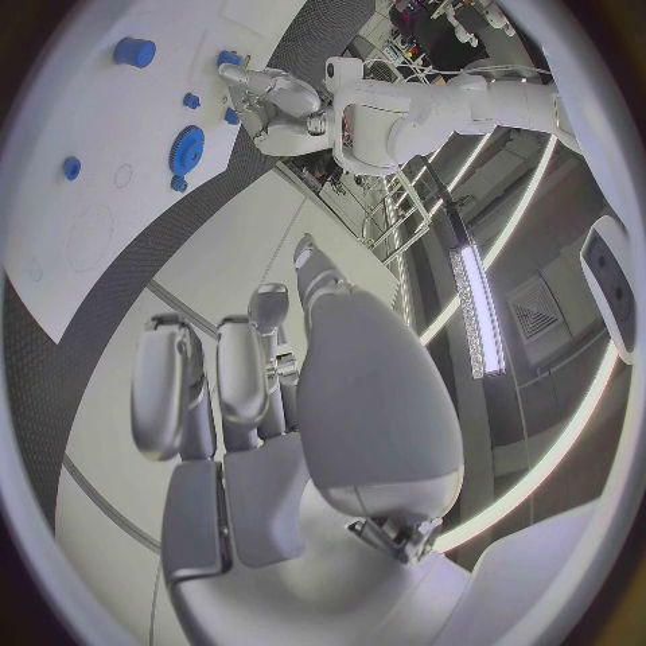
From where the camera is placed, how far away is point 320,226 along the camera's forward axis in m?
1.289

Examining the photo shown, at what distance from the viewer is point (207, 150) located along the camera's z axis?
0.231m

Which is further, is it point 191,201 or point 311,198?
point 311,198

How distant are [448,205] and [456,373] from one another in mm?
2040

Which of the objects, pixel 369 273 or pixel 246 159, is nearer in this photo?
pixel 246 159

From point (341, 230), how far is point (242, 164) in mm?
992

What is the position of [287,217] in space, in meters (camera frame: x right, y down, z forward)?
(-0.213, -0.618, 1.248)

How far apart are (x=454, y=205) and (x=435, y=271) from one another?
2.469m

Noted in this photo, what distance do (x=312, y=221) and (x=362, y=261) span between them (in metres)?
0.454

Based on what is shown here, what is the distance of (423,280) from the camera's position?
2.704 meters

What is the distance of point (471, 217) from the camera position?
94.72 inches

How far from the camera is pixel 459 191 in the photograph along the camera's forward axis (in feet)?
8.258

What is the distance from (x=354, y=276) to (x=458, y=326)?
5.772 ft

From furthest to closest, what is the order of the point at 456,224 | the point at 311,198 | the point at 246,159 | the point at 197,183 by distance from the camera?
the point at 311,198, the point at 456,224, the point at 246,159, the point at 197,183

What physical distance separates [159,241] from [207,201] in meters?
0.154

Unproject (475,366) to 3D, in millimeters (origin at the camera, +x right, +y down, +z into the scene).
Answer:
(501, 111, 440)

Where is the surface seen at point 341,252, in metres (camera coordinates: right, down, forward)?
(0.185, -0.420, 1.320)

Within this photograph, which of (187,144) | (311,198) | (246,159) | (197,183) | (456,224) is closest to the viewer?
(187,144)

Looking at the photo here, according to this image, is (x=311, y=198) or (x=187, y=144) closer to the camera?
(x=187, y=144)

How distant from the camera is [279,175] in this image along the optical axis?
3.548 feet

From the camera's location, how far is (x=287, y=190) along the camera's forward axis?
118.0cm

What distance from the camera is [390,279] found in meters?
1.456

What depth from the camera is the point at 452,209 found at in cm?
53.4
